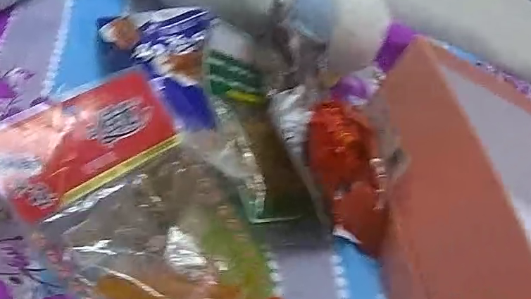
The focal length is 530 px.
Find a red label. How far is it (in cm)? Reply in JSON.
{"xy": [43, 158], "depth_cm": 24.3}
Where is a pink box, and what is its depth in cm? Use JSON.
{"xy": [513, 212], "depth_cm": 26.8}
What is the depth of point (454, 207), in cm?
31.7
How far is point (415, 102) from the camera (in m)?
0.374
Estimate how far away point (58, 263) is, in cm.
23.9
